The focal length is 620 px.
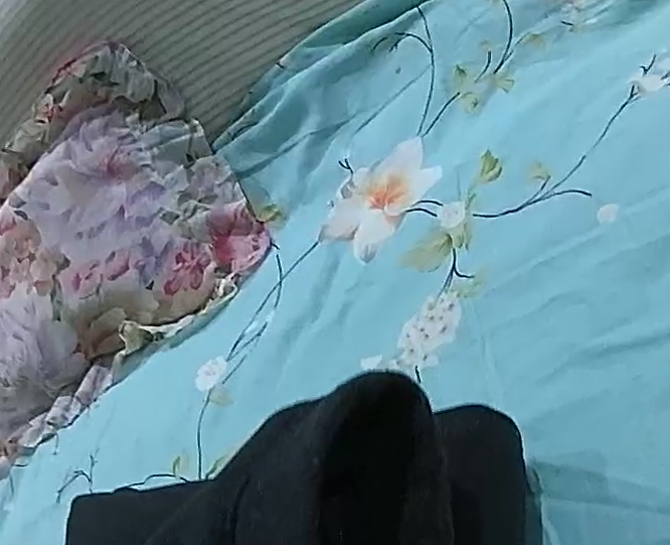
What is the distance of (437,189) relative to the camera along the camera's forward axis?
0.397 m

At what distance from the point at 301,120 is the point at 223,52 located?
0.101 m

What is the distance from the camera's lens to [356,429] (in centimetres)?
15.3

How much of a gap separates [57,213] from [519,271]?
439mm

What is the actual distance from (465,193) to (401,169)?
0.086 meters

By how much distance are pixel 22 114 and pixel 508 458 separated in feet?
1.907

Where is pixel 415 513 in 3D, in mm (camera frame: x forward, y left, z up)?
(147, -21, -60)

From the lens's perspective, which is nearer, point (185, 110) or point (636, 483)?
point (636, 483)

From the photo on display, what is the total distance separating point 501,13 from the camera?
1.433 feet

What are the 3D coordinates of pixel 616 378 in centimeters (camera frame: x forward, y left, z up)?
(20.3, -10.1, -3.4)

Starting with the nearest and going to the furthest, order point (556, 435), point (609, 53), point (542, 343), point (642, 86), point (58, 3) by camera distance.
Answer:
point (556, 435), point (542, 343), point (642, 86), point (609, 53), point (58, 3)

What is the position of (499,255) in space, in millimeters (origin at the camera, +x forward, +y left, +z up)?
(307, -82, 11)

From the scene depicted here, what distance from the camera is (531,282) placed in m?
0.274

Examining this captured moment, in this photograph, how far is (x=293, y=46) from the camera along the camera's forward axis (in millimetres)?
528

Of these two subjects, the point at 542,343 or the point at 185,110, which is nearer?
the point at 542,343

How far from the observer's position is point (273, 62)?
1.764ft

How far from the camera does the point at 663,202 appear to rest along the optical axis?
24.3 cm

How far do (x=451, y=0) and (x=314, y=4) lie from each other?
115 mm

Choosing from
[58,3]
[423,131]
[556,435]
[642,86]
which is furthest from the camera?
[58,3]

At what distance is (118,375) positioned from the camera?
1.728 ft

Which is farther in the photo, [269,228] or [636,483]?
[269,228]

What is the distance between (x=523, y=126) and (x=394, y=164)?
11.2 cm

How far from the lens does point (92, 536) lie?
0.831ft
